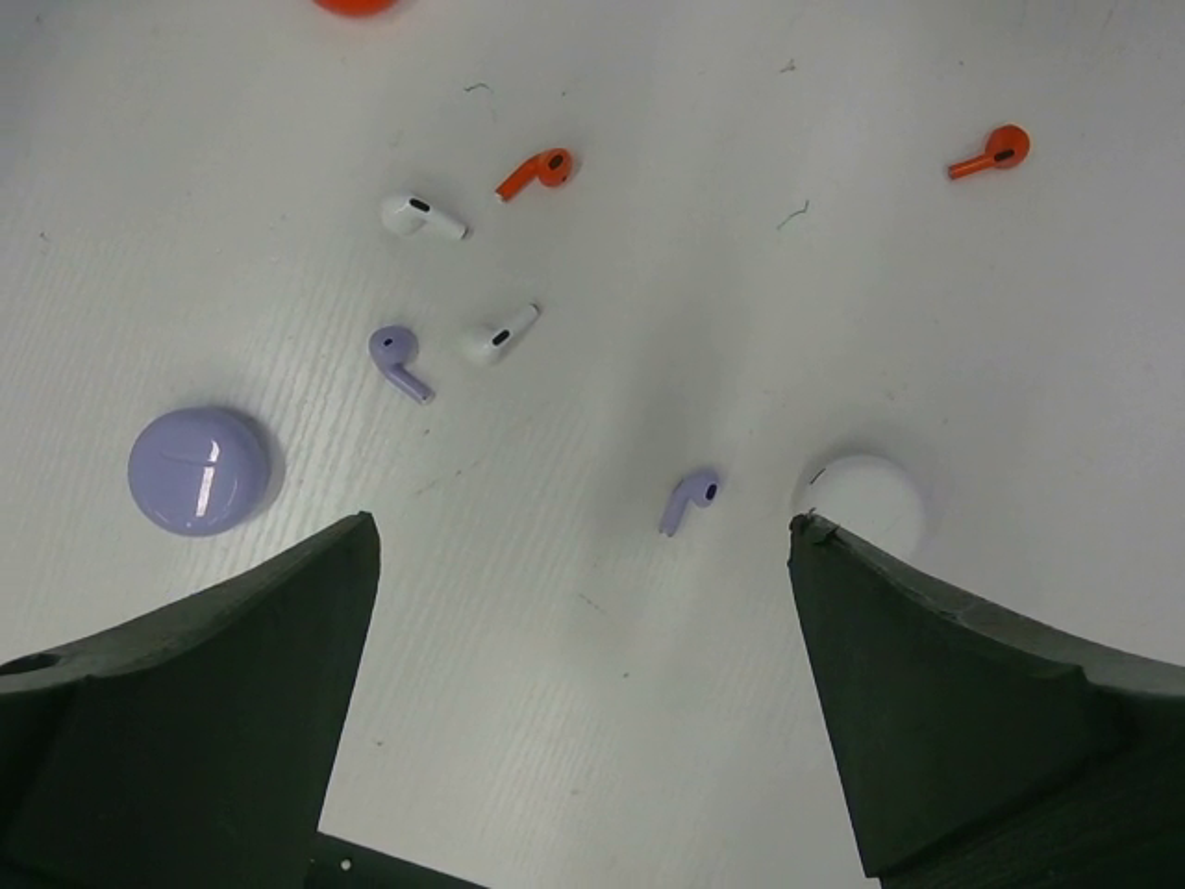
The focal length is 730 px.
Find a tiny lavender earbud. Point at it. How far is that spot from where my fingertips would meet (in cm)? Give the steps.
Where the fingertips would meet: at (583, 529), depth ≈ 14.9 cm
Tiny lavender earbud: at (697, 489), depth ≈ 28.8 cm
Ahead = object depth − fingertip depth = 28.8 − 14.9 = 13.9 cm
Right of the fingertips ≈ 4.4 cm
Down from the fingertips ≈ 0.0 cm
Total distance = √(ahead² + right² + down²) = √(13.9² + 4.4² + 0.0²) = 14.6 cm
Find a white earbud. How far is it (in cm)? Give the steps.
Location: (410, 213)
Edges: (382, 203), (456, 240)
Size in the image = √((456 − 382)² + (240 − 203)²) = 83 px
True size ≈ 3.1 cm
Distance = focal length × true size ÷ size in the image = 730 × 3.1 ÷ 83 = 27.3 cm
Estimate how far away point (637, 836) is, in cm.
30.5
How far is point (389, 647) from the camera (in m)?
0.294
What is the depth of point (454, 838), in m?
0.301
